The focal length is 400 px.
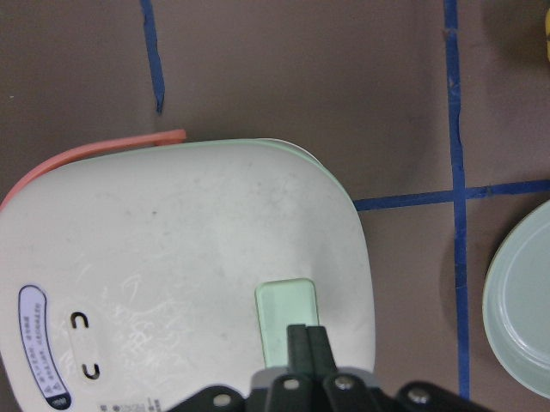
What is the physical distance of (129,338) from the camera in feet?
0.590

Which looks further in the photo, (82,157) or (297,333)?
(82,157)

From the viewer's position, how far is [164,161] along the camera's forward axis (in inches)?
6.93

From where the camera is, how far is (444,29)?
12.50 inches

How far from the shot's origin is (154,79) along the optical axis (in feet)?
1.114

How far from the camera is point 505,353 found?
348 millimetres

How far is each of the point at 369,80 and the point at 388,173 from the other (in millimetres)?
80

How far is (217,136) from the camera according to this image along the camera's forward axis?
34.5 centimetres

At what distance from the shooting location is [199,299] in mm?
175

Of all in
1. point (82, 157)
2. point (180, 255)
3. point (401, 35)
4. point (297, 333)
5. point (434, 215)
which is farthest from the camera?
point (434, 215)

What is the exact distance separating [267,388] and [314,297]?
57 millimetres

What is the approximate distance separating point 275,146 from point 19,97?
0.291 meters

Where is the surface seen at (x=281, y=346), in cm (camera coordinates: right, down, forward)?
(0.1, 6.4, 17.8)

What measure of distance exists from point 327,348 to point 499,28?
30.3cm

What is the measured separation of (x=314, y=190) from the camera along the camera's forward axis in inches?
6.78

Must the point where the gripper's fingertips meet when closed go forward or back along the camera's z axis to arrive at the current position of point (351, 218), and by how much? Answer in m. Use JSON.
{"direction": "forward", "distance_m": 0.020}

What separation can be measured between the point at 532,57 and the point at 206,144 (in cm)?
28.6

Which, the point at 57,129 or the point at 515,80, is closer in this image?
the point at 515,80

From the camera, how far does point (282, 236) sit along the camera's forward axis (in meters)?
0.170

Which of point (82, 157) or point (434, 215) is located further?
point (434, 215)

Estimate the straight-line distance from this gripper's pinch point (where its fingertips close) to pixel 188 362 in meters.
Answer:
0.058

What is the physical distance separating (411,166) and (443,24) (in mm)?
116

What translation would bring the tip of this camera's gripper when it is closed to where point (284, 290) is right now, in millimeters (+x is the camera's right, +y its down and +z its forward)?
(-9, -22, 13)

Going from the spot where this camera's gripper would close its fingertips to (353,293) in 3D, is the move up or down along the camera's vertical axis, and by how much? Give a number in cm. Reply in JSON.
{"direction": "up", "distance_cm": 2.0}

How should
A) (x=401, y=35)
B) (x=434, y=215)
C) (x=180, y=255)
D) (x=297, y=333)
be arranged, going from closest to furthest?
(x=297, y=333), (x=180, y=255), (x=401, y=35), (x=434, y=215)

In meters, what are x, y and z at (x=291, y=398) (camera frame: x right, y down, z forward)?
(0.003, 0.053, 0.108)

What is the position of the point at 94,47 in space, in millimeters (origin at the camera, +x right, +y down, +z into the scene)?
(-158, -133, 337)
